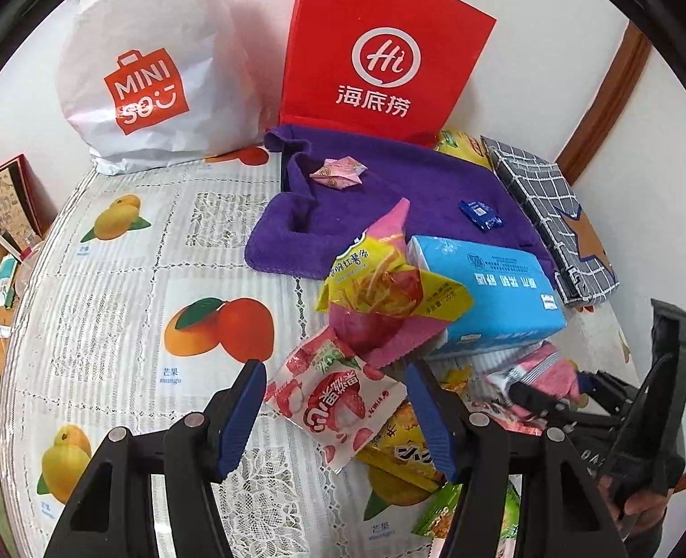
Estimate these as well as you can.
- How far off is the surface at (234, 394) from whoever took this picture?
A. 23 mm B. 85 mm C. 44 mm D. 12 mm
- B.
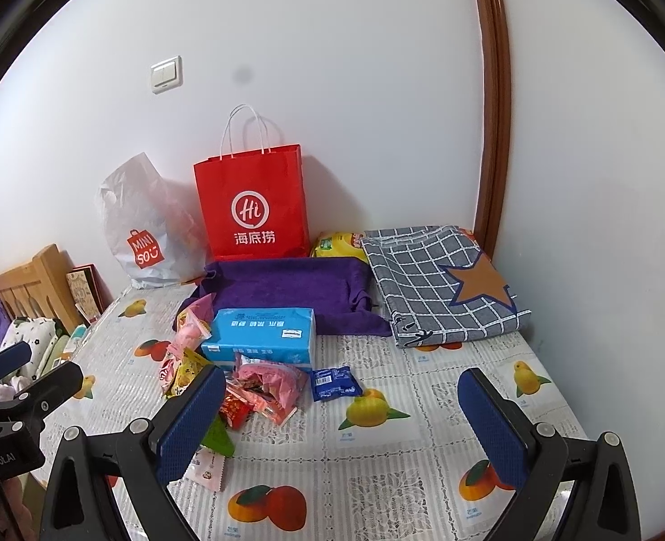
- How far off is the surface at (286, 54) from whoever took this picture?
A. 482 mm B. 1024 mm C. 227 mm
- A.
